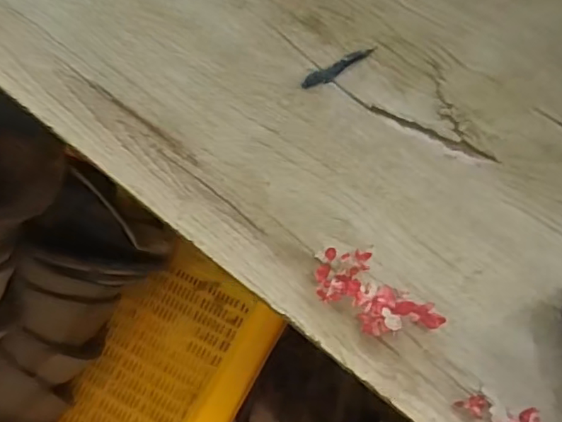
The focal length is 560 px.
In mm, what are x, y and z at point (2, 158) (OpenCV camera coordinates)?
(-257, -48, 518)

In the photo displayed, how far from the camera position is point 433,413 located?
0.287 metres

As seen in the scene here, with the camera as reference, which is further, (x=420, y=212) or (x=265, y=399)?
(x=265, y=399)

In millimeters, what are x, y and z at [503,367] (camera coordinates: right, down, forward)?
(117, 82, 295)

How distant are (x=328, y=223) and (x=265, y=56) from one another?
0.113 metres

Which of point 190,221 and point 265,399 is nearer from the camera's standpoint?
point 190,221

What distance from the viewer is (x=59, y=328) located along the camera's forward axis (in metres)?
0.699

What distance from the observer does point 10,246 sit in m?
0.619

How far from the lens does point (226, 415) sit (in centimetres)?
41.3

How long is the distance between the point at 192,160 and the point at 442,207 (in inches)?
5.74

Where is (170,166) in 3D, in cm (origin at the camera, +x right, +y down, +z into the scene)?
(-6.4, -2.6, 32.7)

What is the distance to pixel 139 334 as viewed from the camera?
81.2cm

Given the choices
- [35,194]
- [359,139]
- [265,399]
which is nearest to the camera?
[359,139]

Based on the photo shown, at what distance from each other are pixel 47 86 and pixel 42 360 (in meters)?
0.471

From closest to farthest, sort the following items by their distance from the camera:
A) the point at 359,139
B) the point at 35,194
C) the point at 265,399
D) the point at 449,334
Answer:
1. the point at 449,334
2. the point at 359,139
3. the point at 35,194
4. the point at 265,399

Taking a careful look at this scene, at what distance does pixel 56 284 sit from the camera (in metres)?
0.675

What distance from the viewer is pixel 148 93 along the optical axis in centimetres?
34.1

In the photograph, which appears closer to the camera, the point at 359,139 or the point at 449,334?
the point at 449,334

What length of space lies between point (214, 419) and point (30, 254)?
34.8cm

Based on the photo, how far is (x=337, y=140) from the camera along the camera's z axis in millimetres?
332

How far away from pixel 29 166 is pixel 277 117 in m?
0.304

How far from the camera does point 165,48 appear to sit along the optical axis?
1.155 feet

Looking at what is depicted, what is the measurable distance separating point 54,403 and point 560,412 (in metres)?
0.625
